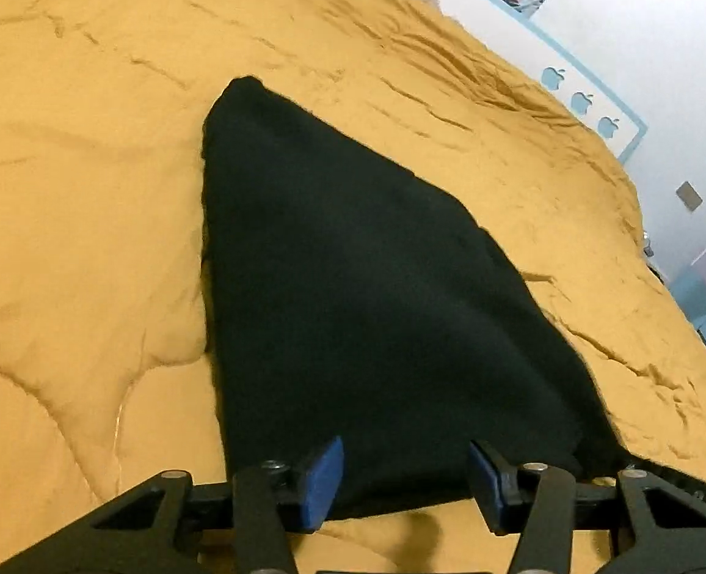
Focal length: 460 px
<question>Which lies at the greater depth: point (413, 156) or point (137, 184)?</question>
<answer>point (413, 156)</answer>
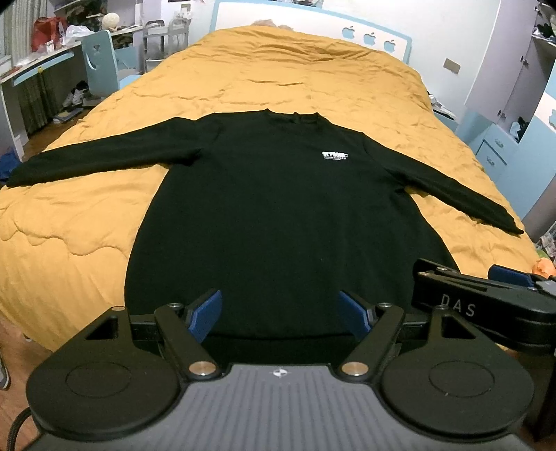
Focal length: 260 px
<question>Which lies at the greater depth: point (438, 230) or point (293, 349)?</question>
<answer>point (438, 230)</answer>
